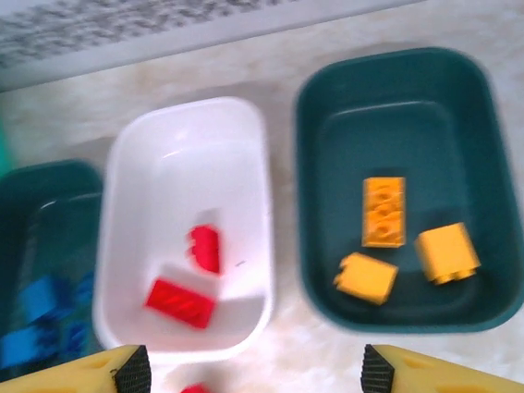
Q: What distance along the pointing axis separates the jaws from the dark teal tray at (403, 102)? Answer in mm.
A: Estimated 320 mm.
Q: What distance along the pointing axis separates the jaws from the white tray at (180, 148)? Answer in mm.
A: Estimated 344 mm.
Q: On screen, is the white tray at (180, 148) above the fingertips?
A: Yes.
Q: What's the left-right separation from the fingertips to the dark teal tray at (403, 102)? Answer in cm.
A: Best guess: 15.3 cm right.
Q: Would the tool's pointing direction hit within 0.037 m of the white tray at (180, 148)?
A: no
